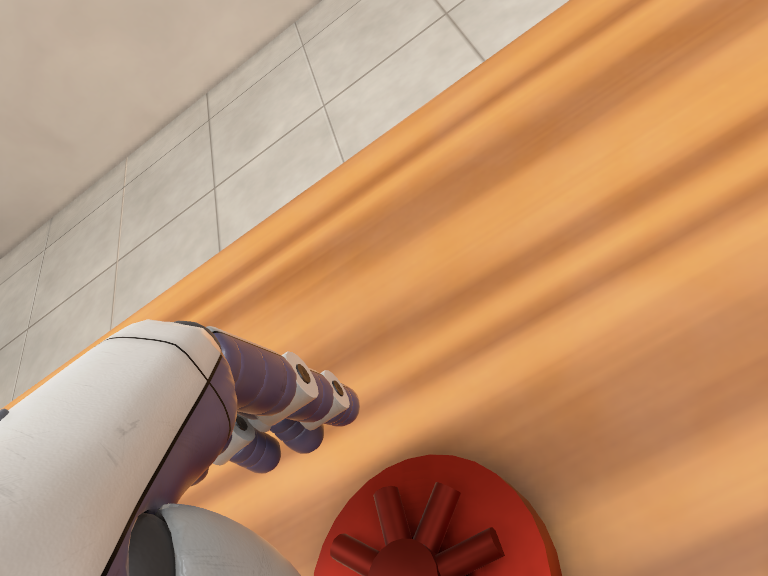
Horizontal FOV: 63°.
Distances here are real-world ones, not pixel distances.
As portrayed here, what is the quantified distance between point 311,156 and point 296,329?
69.39 inches

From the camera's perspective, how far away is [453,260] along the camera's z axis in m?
0.311

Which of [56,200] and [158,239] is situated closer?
[158,239]

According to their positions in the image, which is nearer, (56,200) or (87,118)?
(87,118)

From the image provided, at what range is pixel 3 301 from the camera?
282.9 cm

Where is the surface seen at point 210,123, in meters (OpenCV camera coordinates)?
(-0.718, -0.680, 2.614)

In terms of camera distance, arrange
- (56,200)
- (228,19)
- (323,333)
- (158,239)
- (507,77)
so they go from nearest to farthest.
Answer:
(323,333), (507,77), (158,239), (228,19), (56,200)

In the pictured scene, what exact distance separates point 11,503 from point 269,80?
2.622m

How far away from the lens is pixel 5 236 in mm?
3060

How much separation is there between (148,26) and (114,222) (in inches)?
31.78

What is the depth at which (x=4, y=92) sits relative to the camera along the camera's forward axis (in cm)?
260.5

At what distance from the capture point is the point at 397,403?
28.4 centimetres

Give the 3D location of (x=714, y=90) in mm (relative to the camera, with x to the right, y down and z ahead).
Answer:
(146, -87, 279)

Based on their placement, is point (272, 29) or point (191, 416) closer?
point (191, 416)

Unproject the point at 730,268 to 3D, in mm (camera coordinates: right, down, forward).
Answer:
(128, -7, 233)

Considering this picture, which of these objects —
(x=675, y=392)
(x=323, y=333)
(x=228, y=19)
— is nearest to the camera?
(x=675, y=392)

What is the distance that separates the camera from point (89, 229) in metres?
2.724

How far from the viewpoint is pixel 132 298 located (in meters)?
2.197

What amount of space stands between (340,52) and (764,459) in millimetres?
2323

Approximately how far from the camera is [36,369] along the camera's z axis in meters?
2.310

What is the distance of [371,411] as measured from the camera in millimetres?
290

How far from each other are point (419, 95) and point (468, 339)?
1717mm

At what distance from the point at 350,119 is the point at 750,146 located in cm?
185.9
